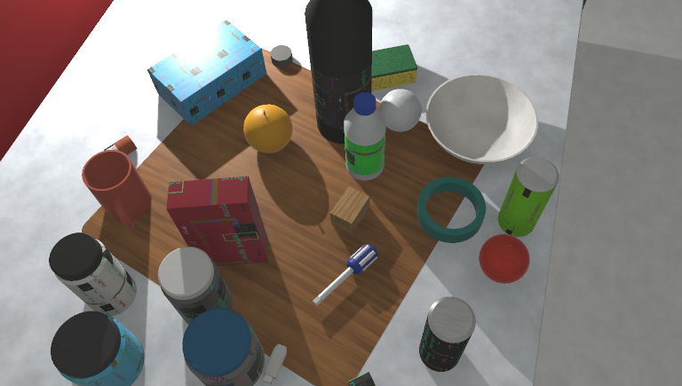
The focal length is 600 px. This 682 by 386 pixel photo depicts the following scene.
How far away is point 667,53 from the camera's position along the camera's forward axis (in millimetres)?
2082

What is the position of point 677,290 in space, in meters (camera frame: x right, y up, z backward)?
(0.930, -0.270, -1.640)

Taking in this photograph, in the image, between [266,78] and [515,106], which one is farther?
[266,78]

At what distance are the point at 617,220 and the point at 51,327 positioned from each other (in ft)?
5.05

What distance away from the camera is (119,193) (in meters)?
0.82

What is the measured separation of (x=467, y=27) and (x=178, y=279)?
2.238 ft

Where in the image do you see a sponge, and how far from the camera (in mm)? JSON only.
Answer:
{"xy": [392, 67], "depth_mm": 975}

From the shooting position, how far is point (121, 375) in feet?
2.38

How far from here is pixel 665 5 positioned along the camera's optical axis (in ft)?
7.23

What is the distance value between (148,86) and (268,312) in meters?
0.47

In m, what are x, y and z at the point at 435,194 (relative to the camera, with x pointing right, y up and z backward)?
(0.142, -0.003, -0.894)

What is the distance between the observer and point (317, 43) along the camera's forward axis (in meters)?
0.77

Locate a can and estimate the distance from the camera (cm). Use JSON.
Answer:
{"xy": [446, 333], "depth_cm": 65.1}

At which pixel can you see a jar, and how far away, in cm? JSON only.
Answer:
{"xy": [223, 351], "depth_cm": 68.1}

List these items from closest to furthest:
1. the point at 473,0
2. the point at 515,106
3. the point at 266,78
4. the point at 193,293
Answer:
1. the point at 193,293
2. the point at 515,106
3. the point at 266,78
4. the point at 473,0

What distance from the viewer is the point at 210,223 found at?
0.74 m

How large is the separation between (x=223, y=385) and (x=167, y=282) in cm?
13.7

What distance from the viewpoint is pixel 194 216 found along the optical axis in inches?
28.31

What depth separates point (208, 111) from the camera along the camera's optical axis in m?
0.98

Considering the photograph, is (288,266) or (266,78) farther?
(266,78)
